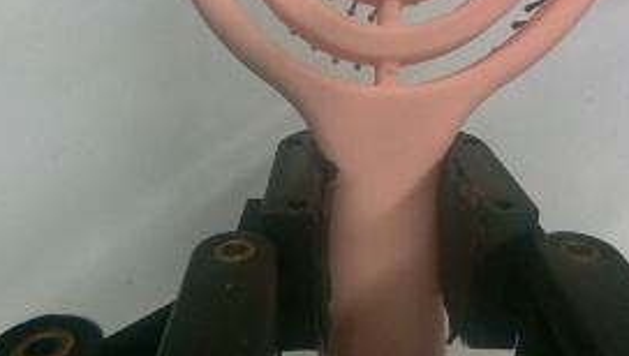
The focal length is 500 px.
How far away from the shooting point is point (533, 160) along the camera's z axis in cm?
17.9

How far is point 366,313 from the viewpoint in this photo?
79 mm

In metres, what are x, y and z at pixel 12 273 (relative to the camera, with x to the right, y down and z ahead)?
(-0.111, 0.035, 0.189)

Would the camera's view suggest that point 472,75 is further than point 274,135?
No

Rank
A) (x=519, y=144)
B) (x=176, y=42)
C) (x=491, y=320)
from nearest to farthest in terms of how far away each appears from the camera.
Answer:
(x=491, y=320) < (x=519, y=144) < (x=176, y=42)

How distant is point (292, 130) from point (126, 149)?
0.065 meters

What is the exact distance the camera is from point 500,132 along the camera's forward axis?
183 mm

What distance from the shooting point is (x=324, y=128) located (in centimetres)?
7.6

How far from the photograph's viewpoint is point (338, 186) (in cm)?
7.8

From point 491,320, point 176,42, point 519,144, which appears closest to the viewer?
point 491,320

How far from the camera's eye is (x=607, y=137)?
17.9cm

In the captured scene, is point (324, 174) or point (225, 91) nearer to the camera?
point (324, 174)

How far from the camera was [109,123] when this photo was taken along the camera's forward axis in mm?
199

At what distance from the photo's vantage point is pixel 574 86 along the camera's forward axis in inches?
7.24

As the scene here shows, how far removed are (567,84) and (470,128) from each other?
0.041 m

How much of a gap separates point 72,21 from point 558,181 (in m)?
0.204

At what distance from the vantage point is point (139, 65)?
0.669 feet

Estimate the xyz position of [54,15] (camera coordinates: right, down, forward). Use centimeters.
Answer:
(-11.1, -7.0, 21.4)

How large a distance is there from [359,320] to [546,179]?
12.6 cm

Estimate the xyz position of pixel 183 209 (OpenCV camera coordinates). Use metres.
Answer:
(-0.048, 0.011, 0.188)

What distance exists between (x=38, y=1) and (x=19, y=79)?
3.7 centimetres

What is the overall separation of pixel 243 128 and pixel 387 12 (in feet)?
0.421
